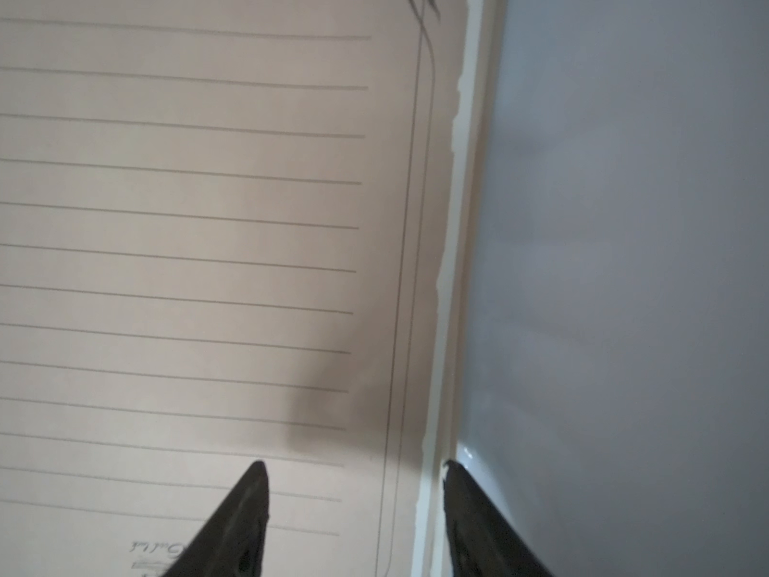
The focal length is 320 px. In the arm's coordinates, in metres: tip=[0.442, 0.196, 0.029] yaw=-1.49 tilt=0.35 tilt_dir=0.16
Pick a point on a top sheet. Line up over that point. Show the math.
Top sheet: at (154, 251)
Spot straight below the gripper: (356, 456)
Gap right in the image ≈ -0.061 m
Gap up in the image ≈ 0.061 m
Image right, in the arm's axes = (cos(yaw), sin(yaw)) = (cos(-1.49), sin(-1.49)) = (0.081, -0.997)
Image up, in the arm's axes = (-sin(yaw), cos(yaw)) = (0.997, 0.081)
Move = gap right * image right + gap up * image up = -0.061 * (0.081, -0.997) + 0.061 * (0.997, 0.081) = (0.056, 0.066) m
Target = tip + move = (0.442, 0.196) + (0.056, 0.066) = (0.498, 0.262) m
Distance to move = sqrt(0.056^2 + 0.066^2) = 0.087 m
Already lined up (within 0.02 m)? 0.087 >= 0.02, so no
